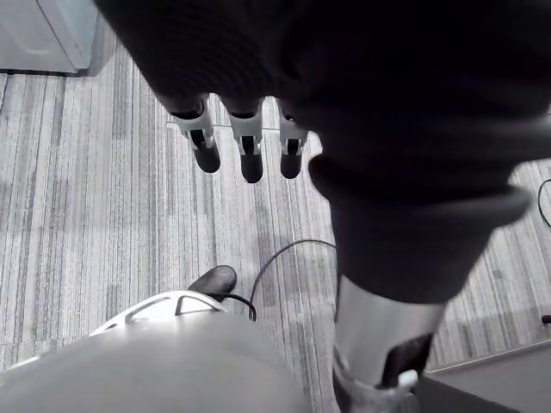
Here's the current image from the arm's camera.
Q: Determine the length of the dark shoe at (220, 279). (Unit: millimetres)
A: My estimate is 85 mm.
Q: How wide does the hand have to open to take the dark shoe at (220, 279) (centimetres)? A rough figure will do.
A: Probably around 5 cm.
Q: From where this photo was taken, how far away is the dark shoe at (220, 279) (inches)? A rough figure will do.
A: Maybe 23 in.
